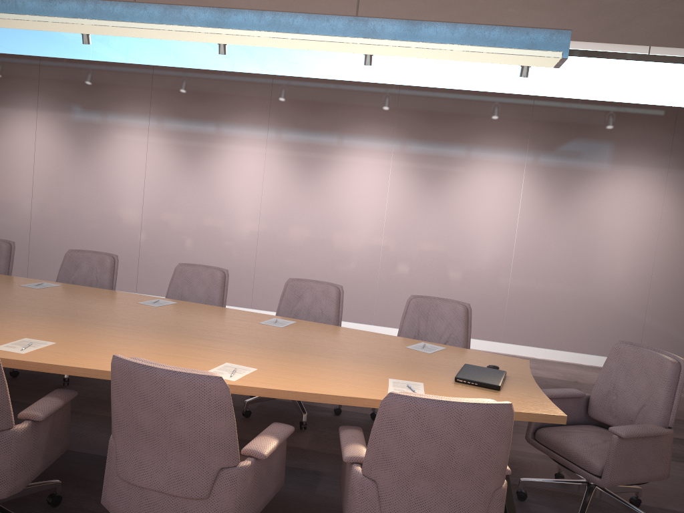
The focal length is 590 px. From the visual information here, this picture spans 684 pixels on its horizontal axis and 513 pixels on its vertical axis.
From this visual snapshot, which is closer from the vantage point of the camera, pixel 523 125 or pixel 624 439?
pixel 624 439

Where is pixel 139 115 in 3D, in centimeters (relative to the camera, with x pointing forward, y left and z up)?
(753, 257, 180)

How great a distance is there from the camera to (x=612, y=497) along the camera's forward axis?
3.20 meters

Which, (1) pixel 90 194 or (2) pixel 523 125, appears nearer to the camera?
(2) pixel 523 125

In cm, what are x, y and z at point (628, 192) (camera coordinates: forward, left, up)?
(675, -327, 73)

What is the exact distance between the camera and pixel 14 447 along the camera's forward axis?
2.27 metres

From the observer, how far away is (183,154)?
7.48m

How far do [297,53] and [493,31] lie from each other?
498cm

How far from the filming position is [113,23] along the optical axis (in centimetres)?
321

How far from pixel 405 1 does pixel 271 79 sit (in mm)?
3214

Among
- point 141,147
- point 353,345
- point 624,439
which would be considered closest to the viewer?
point 624,439

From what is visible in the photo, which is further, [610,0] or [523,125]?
[523,125]

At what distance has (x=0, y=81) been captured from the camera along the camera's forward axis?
777 cm

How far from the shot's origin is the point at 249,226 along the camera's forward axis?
7.43 m

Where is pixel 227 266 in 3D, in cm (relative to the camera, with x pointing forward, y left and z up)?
(751, 145, -13)

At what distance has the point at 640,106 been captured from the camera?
6.67 metres

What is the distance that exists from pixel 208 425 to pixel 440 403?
2.67ft

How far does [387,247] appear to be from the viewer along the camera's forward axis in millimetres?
7197

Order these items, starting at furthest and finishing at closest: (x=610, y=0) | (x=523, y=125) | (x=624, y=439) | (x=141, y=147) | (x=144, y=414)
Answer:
(x=141, y=147) > (x=523, y=125) > (x=610, y=0) > (x=624, y=439) > (x=144, y=414)

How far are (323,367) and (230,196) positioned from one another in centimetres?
481

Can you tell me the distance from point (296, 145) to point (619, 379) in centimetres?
487

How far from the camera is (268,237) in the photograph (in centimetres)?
740

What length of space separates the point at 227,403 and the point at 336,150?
544cm
